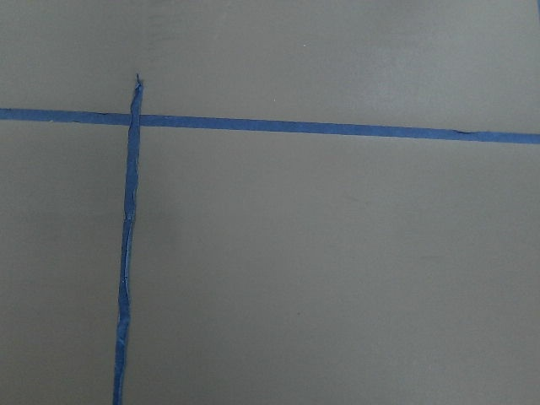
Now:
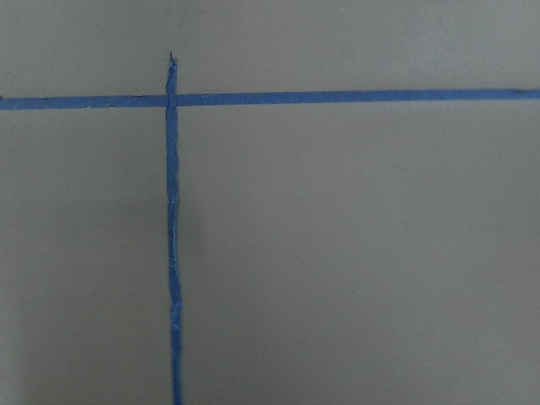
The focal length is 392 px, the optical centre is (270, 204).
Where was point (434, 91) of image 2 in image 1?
[385, 127]
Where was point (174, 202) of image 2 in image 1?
[130, 218]
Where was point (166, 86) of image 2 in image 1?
[131, 105]
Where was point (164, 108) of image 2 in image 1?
[127, 126]
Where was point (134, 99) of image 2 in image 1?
[98, 115]
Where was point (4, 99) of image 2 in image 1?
out of view
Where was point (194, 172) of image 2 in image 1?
[152, 190]
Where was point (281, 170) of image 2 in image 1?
[237, 193]
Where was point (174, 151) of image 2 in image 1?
[134, 168]
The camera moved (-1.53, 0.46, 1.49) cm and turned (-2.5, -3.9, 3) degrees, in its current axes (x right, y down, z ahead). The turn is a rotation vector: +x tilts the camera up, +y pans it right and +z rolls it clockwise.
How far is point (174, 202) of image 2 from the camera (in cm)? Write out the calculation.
Same point in image 1: (130, 218)
Lens distortion: small
Without the rotation = (130, 218) rotated by (2.5, 3.9, -3) degrees = (160, 207)
Disparity in x = 160 − 174 = -14 px
Pixels from centre = 160 − 270 = -110 px
Depth = (focal length × move right − pixels from centre × move ahead) / disparity = (392 × (-1.53) − (-110) × 1.49) / (-14) = (-599.76 − (-163.9)) / (-14) = -435.86 / (-14) = 31.1 cm
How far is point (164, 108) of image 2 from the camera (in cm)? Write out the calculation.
Same point in image 1: (127, 126)
Lens distortion: small
Without the rotation = (127, 126) rotated by (2.5, 3.9, -3) degrees = (151, 117)
Disparity in x = 151 − 164 = -13 px
Pixels from centre = 151 − 270 = -119 px
Depth = (focal length × move right − pixels from centre × move ahead) / disparity = (392 × (-1.53) − (-119) × 1.49) / (-13) = (-599.76 − (-177.31)) / (-13) = -422.45 / (-13) = 32.5 cm
